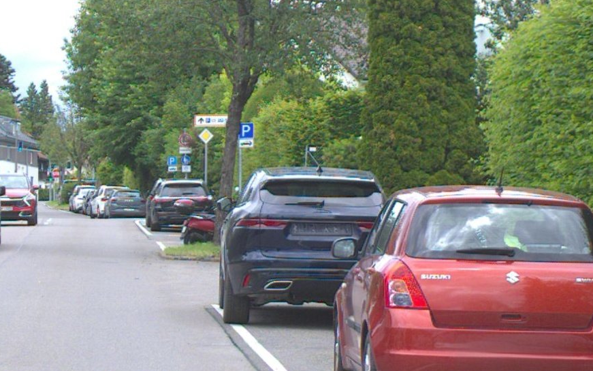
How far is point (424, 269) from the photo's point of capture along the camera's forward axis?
14.4 metres

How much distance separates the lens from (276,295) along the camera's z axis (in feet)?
79.4

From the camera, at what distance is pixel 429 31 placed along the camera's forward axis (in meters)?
42.6

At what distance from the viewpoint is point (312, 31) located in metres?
45.6

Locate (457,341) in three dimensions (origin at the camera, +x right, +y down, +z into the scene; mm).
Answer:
(970, 928, 14103)

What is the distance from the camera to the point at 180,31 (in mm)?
46602

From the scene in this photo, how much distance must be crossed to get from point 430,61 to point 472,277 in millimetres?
28573

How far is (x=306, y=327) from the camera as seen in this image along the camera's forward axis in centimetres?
2402

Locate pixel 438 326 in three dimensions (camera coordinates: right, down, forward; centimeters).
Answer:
(85, 84, 1412)

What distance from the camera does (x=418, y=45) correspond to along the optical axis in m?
42.6

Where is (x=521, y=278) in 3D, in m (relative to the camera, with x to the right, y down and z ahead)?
(1.36, 0.56, 14.21)

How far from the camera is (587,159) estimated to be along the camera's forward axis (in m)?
22.9

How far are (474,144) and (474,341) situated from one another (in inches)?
1124

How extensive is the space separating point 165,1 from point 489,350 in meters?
33.2

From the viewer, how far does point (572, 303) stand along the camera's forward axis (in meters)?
14.2
